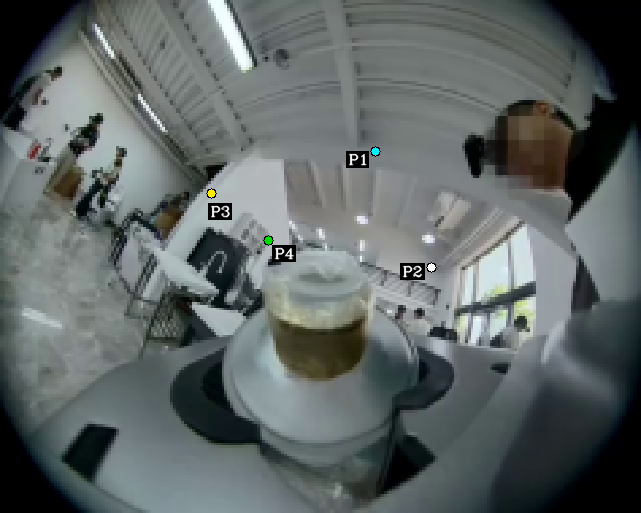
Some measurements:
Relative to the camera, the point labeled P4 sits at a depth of 12.5 ft.
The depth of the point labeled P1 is 4.3 ft.
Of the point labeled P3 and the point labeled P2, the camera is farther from the point labeled P2.
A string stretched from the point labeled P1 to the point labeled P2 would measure 20.8 ft.
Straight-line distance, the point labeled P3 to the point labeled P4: 7.3 ft.
